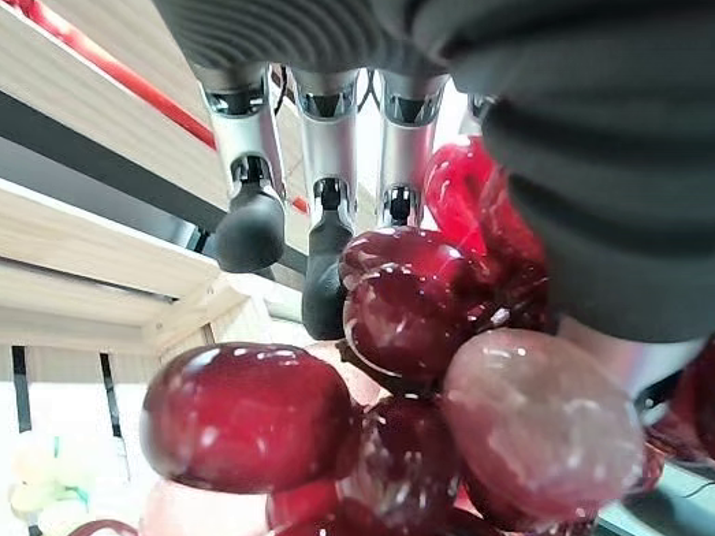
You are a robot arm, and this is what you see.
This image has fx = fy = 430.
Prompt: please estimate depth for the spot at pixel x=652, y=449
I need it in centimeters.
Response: approximately 8.2 cm

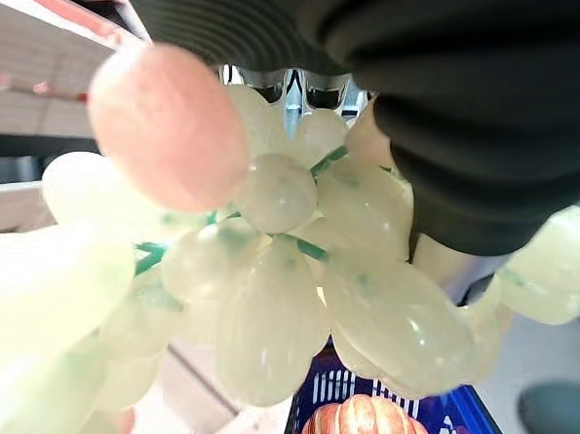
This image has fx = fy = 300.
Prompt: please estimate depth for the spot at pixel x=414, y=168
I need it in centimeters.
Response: approximately 6.5 cm

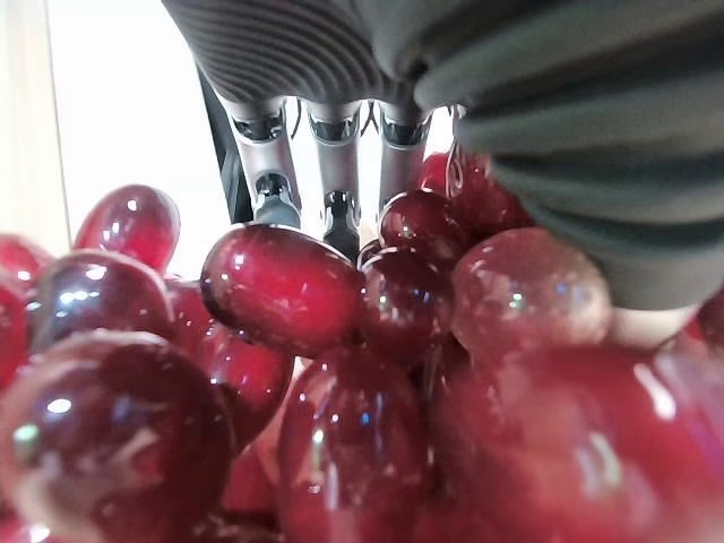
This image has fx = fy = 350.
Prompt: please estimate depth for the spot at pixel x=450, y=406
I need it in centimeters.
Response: approximately 7.4 cm

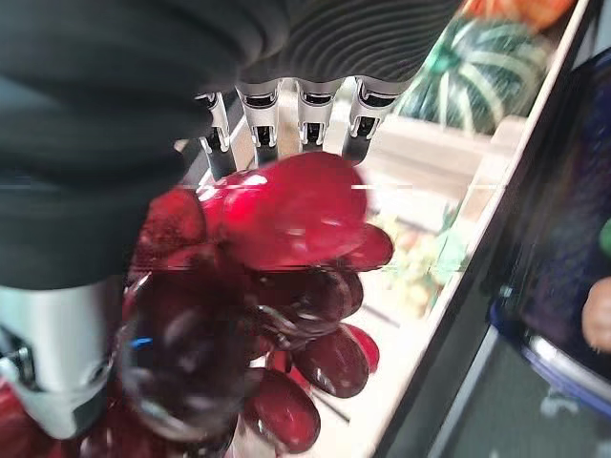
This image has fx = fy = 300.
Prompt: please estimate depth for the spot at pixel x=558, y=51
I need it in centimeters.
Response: approximately 35.8 cm

